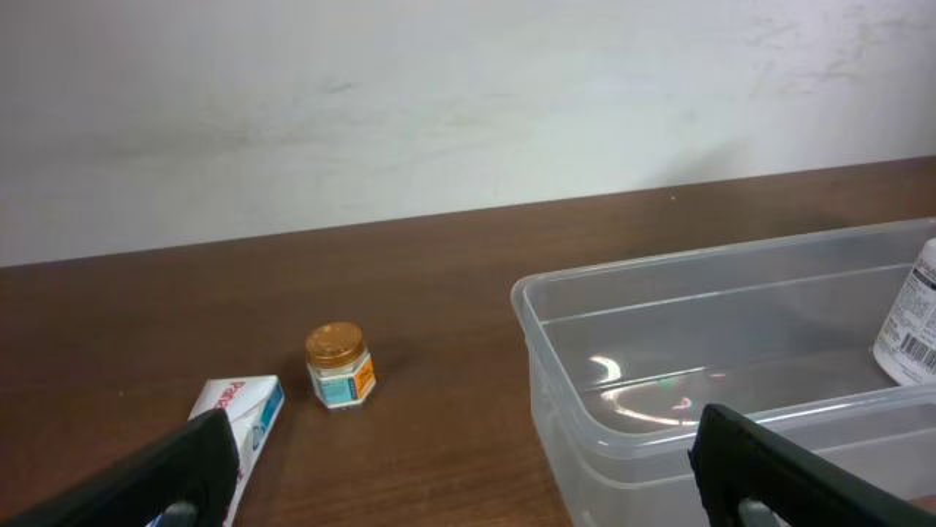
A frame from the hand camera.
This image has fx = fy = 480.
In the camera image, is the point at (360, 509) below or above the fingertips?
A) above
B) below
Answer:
B
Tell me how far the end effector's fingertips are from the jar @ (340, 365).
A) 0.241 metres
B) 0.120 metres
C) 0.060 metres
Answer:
A
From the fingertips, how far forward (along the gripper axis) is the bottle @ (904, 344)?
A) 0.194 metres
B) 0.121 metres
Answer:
A
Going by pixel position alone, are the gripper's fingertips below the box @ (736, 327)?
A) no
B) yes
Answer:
B
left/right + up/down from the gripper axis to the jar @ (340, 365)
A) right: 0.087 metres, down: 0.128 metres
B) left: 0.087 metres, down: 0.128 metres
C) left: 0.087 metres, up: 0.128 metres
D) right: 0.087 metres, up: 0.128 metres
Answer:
B
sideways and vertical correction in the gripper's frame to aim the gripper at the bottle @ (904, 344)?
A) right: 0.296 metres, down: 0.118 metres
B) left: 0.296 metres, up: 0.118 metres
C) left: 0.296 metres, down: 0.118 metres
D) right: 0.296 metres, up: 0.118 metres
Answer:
A
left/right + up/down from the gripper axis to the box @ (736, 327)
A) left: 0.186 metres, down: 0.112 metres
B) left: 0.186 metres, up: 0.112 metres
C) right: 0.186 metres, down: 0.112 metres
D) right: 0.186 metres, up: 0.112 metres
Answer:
C
